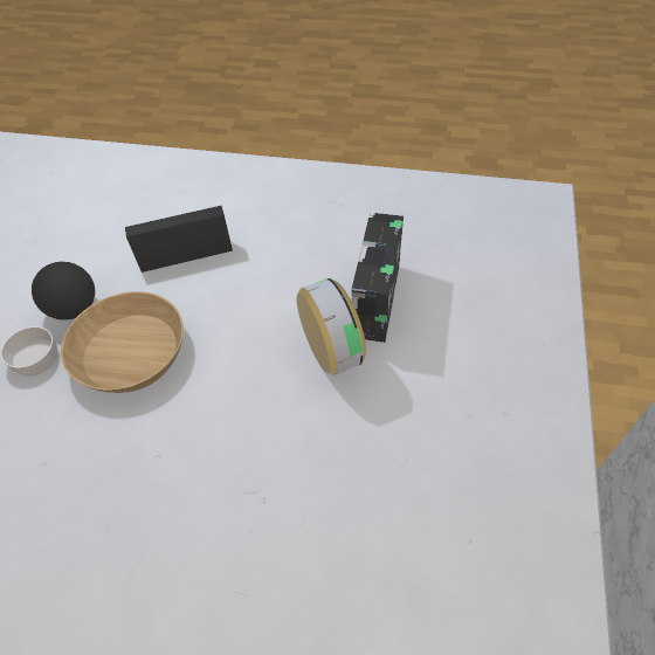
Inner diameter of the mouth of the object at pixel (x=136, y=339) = 0.112 m
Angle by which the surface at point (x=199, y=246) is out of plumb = 0 deg
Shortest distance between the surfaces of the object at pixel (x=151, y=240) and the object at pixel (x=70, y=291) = 0.049 m
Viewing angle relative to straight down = 37 deg
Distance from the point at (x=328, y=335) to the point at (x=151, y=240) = 0.242 m
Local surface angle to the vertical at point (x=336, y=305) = 76 deg
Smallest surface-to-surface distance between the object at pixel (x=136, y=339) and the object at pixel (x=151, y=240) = 0.049 m
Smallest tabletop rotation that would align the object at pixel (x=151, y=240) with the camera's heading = 76 deg
